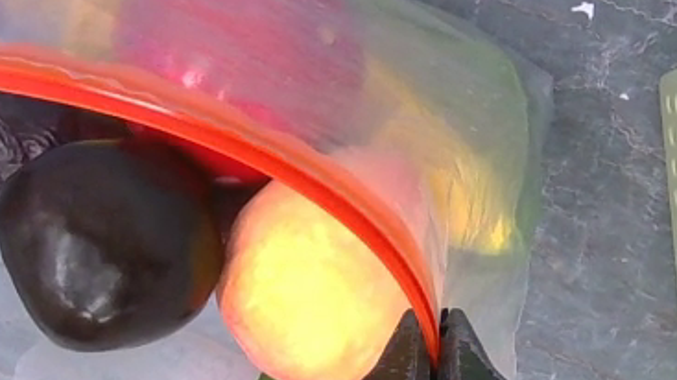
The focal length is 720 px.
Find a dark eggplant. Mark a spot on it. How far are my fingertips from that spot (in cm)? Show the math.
Where the fingertips would meet: pixel (435, 318), depth ~ 14.9 cm
Dark eggplant: pixel (106, 225), depth ~ 18.3 cm
Forward = object depth - fingertip depth = 18.3 - 14.9 = 3.4 cm
Right of the fingertips ~ -8.5 cm
Down from the fingertips ~ -2.0 cm
Straight-line distance = sqrt(forward**2 + right**2 + down**2) = sqrt(3.4**2 + (-8.5)**2 + (-2.0)**2) = 9.4 cm
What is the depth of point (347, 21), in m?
0.335
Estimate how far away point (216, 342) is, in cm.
21.7
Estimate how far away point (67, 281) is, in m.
0.182
